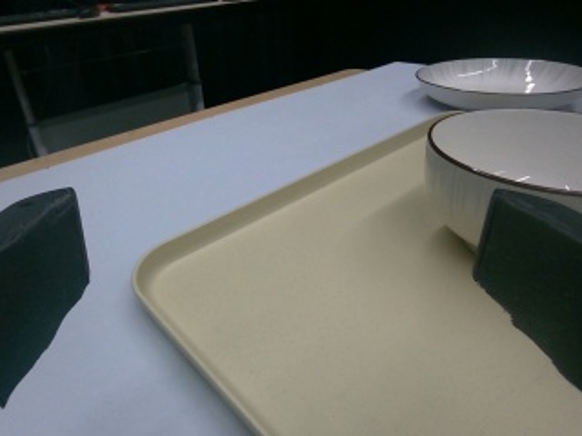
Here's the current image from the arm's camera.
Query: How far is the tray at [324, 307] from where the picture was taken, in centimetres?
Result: The depth at the tray at [324, 307] is 20.5 cm.
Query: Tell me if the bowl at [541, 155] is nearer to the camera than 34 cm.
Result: yes
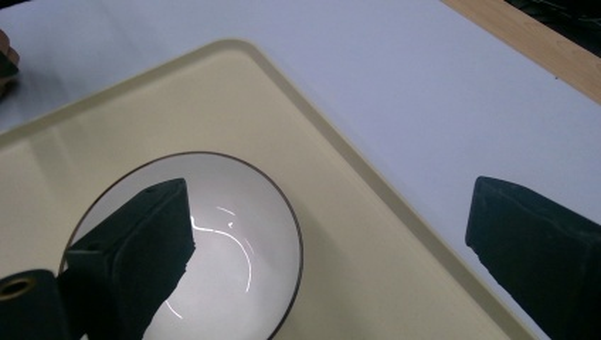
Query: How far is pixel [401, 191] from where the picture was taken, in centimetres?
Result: The depth at pixel [401, 191] is 24.1 cm.
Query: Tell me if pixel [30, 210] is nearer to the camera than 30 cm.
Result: yes
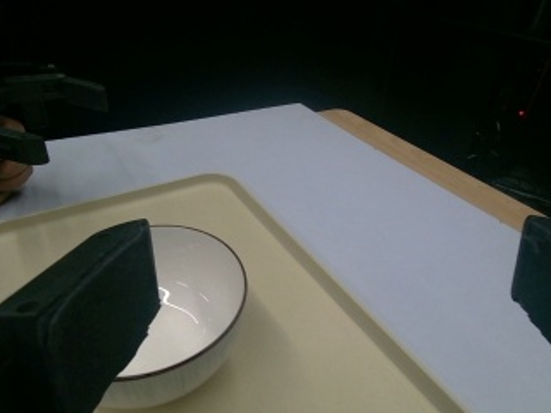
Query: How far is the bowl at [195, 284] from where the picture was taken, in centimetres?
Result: The depth at the bowl at [195, 284] is 24.4 cm.
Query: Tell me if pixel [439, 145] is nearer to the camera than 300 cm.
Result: yes
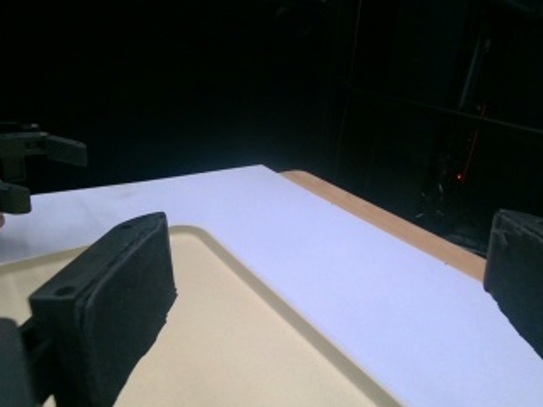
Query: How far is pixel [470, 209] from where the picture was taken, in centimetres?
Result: The depth at pixel [470, 209] is 193.6 cm.
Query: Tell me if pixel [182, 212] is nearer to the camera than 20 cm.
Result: no
